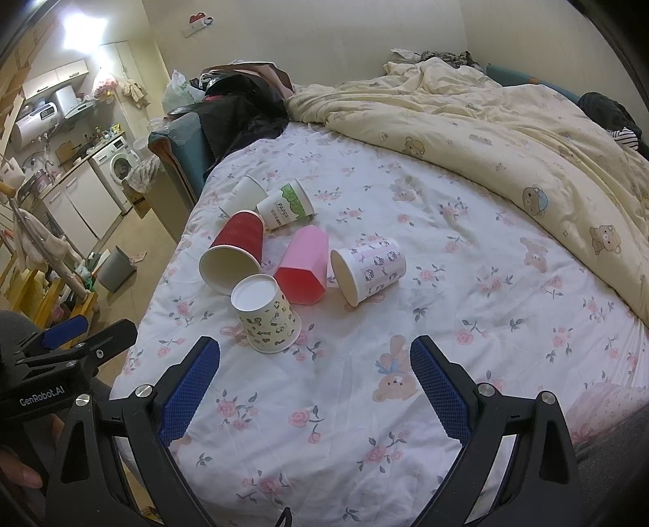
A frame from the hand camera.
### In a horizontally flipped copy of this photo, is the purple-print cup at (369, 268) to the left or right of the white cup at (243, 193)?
Left.

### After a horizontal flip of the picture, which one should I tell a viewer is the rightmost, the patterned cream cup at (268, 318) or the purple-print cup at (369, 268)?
The patterned cream cup.

